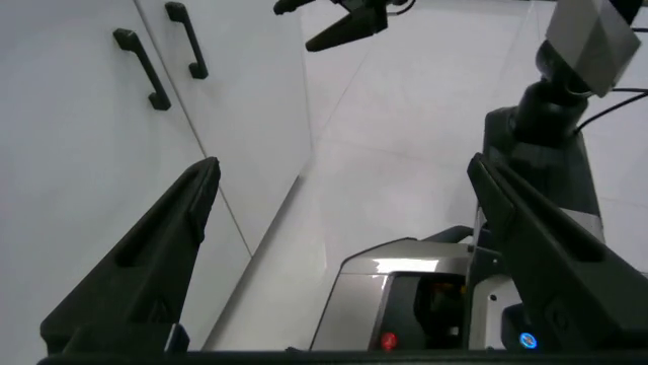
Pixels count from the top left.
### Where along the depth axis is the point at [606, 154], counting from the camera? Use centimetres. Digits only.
106.4

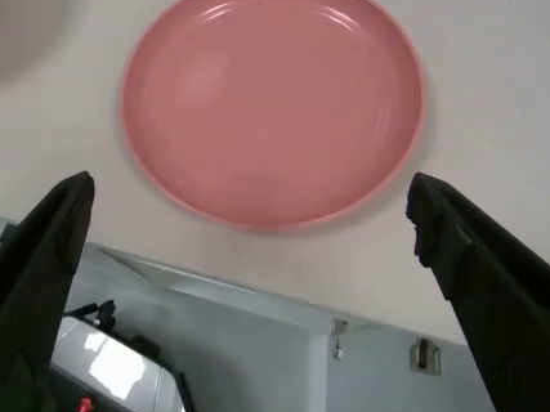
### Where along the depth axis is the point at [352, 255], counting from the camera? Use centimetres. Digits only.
22.6

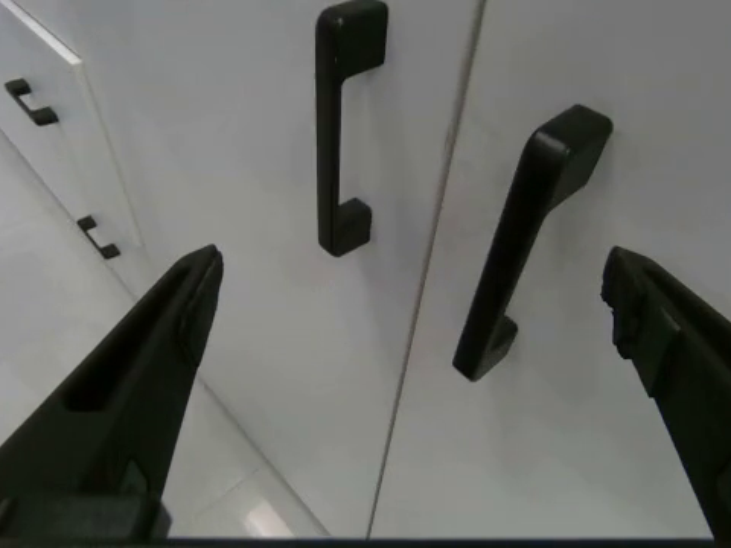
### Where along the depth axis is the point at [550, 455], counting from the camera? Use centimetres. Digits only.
18.4

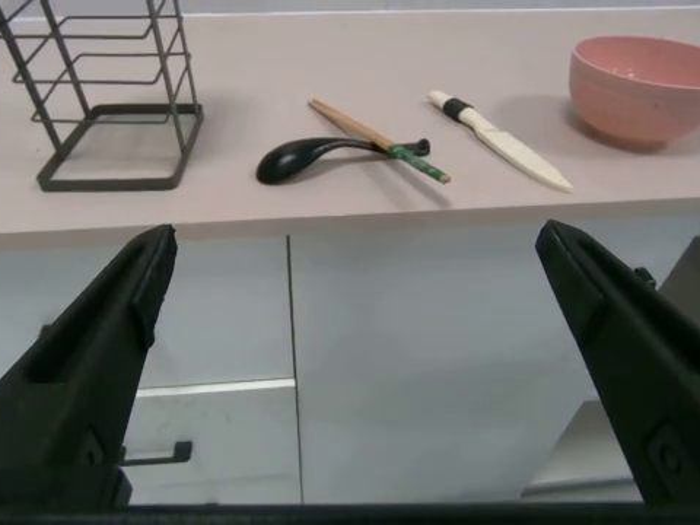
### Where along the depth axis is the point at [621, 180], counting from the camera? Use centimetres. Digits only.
42.7

